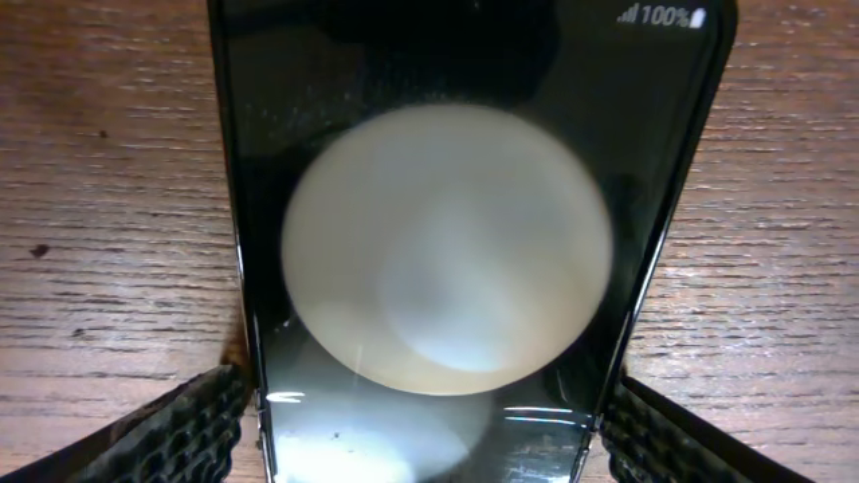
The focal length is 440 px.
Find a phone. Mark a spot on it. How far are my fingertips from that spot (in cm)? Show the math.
Where the fingertips would meet: at (425, 396), depth ≈ 9.5 cm
Phone: at (457, 270), depth ≈ 7.3 cm
Forward = object depth − fingertip depth = 7.3 − 9.5 = -2.2 cm
Right of the fingertips ≈ 0.5 cm
Down from the fingertips ≈ -2.9 cm
Distance = √(forward² + right² + down²) = √((-2.2)² + 0.5² + (-2.9)²) = 3.7 cm
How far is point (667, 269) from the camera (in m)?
0.09
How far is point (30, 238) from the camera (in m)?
0.09
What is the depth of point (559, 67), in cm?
6.3
